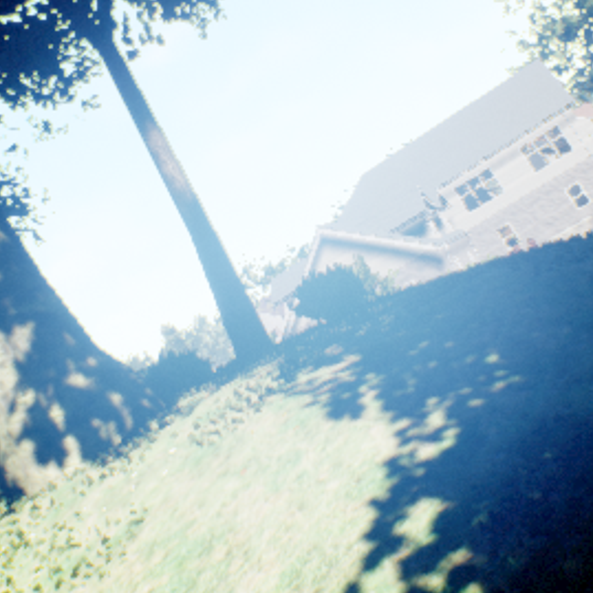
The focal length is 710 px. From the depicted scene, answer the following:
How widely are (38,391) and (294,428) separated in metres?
5.75

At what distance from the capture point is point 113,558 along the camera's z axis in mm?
8264

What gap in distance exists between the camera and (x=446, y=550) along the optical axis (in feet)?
17.8

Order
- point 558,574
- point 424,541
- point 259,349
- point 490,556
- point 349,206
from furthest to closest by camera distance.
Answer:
1. point 349,206
2. point 259,349
3. point 424,541
4. point 490,556
5. point 558,574

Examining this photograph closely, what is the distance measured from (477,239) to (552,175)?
20.8ft

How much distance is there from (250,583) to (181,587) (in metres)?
0.87

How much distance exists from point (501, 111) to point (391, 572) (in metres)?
46.5

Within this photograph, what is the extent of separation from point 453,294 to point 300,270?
105 ft

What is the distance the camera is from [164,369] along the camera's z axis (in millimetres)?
15426

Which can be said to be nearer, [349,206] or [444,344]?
[444,344]

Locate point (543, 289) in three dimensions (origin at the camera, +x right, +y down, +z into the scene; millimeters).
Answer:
(3295, -145, 9501)

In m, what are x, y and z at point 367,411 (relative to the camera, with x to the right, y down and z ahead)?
(0.82, 1.25, 8.46)

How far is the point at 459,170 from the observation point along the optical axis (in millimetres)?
46567

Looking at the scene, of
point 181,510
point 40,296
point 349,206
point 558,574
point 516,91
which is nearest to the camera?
point 558,574

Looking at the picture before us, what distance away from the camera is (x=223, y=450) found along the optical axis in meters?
9.28

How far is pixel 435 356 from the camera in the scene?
8.95 m

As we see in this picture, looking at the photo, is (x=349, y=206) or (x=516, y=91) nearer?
(x=516, y=91)

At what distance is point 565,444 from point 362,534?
1846mm

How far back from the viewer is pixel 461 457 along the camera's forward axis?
6.76 metres

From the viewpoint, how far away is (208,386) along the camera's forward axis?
13599mm

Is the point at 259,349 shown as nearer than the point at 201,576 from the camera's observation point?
No

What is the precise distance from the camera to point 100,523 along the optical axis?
9327 mm

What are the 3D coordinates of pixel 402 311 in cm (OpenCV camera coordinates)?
(175, 18, 1185)
